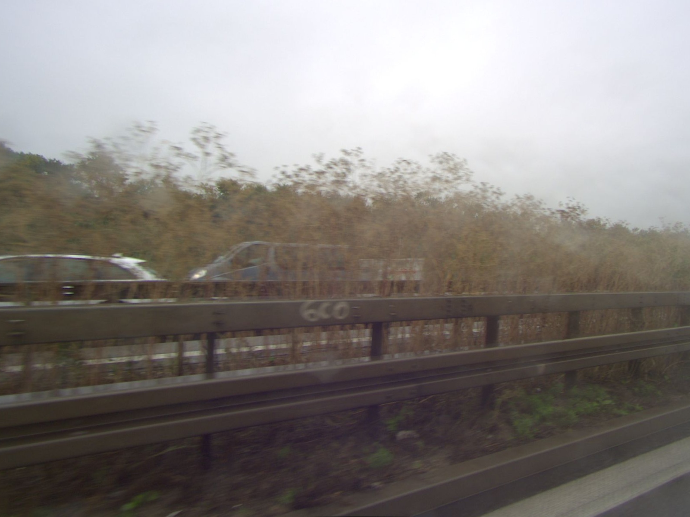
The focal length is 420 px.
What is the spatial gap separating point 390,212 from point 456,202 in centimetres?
105

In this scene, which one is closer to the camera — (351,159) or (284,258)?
(284,258)

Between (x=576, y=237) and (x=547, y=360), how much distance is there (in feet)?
6.50

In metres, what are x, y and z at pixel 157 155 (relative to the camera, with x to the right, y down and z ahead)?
(-1.43, -0.75, 3.32)

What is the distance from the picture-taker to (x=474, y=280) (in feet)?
12.7

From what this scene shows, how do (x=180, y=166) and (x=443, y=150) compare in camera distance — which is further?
(x=443, y=150)

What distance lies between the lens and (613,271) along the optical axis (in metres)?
5.50

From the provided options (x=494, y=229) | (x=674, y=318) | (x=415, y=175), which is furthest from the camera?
(x=674, y=318)

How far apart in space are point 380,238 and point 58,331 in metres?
2.49

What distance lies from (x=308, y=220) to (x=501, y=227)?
1.88 metres

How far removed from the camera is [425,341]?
4651 mm

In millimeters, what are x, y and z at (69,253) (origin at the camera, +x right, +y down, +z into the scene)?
(-1743, -26, 2774)

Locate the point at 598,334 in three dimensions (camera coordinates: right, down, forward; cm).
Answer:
(311, 89, 507)

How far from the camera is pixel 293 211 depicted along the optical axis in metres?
3.75

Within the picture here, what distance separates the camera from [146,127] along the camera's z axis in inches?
128

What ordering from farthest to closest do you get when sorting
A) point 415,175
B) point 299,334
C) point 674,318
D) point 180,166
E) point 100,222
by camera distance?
point 674,318
point 415,175
point 299,334
point 180,166
point 100,222

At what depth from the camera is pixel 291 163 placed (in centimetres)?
405

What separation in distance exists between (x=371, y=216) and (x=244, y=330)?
5.92 feet

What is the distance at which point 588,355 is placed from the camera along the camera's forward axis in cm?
422

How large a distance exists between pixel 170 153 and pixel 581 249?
4848mm

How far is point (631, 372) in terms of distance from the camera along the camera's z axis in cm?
514

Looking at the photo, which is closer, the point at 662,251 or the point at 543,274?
the point at 543,274

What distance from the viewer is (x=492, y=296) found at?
155 inches
